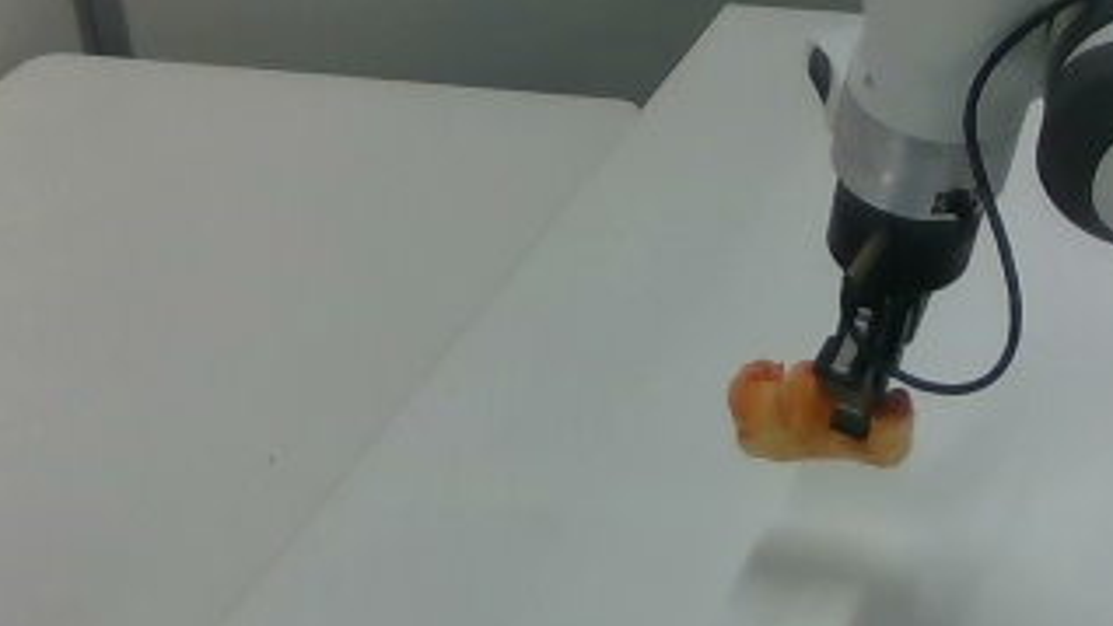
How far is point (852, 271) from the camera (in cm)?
106.8
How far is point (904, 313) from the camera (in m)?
1.09
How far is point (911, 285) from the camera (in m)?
1.06
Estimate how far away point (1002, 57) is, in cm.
95.2
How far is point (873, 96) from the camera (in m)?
0.99
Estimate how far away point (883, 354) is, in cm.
112.0
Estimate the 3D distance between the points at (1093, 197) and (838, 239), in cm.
19.0
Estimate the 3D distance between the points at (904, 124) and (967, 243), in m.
0.10
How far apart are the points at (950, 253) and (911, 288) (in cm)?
2.6
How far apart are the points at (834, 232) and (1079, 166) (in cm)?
19.3
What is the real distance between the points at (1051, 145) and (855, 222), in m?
0.16
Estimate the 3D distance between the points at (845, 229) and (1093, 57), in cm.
18.9
